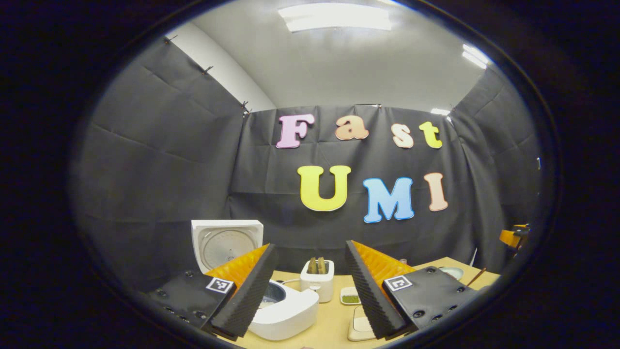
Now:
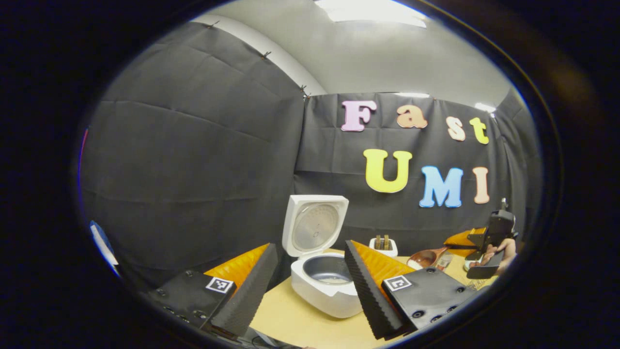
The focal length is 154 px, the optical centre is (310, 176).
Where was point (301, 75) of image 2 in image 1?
[248, 90]
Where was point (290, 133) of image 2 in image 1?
[225, 153]
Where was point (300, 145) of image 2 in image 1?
[235, 165]
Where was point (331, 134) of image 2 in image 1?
[265, 153]
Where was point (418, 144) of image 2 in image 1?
[359, 156]
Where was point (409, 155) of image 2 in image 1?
[347, 169]
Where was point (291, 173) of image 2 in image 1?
[225, 195]
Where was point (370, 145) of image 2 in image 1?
[305, 161]
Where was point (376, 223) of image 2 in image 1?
[318, 243]
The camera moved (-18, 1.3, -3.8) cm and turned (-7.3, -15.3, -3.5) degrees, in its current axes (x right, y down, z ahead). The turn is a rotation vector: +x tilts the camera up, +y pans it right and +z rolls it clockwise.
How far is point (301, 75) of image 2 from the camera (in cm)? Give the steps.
Match in image 1: (248, 90)
Lens distortion: too large to triangulate
Depth ≈ 211.9 cm
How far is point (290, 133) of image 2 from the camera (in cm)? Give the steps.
Match in image 1: (225, 153)
Lens distortion: too large to triangulate
Depth ≈ 114.8 cm
